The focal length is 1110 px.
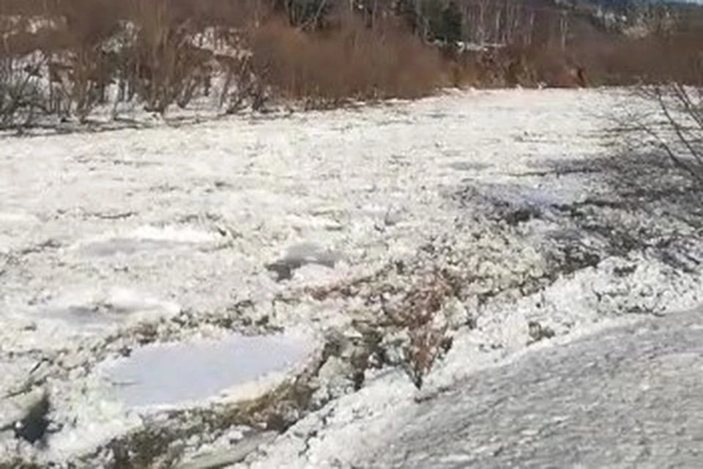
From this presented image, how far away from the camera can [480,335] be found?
7.73 meters

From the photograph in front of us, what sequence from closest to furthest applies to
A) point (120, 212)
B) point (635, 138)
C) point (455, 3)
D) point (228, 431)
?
1. point (228, 431)
2. point (120, 212)
3. point (635, 138)
4. point (455, 3)

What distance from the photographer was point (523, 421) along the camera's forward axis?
236 inches

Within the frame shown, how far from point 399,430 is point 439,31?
1967 inches

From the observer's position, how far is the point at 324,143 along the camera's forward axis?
18672mm

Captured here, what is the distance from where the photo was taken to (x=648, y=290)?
9.01 metres

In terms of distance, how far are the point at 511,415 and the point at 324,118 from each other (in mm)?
19025

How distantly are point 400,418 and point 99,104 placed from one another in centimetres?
1938

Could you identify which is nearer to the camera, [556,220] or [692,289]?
[692,289]

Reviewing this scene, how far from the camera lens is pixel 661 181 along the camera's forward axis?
1506 centimetres

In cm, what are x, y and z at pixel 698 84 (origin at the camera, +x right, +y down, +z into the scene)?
(319, -137, 1016)

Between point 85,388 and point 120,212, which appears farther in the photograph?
point 120,212

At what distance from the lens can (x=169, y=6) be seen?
28.1 m

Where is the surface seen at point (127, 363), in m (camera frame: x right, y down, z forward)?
(-1.40, 0.80, 6.89)

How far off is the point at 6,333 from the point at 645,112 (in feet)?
73.1

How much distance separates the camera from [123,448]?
18.8ft

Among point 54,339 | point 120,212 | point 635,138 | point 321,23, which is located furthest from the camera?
point 321,23

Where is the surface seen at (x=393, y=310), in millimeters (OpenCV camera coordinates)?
(319, 575, 8398)

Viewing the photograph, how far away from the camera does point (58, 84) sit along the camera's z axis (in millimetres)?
22859

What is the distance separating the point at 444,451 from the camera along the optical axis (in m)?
5.62

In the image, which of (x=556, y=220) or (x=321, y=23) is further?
(x=321, y=23)

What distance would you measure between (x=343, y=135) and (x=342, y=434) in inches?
576

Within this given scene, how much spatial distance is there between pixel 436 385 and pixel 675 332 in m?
1.99
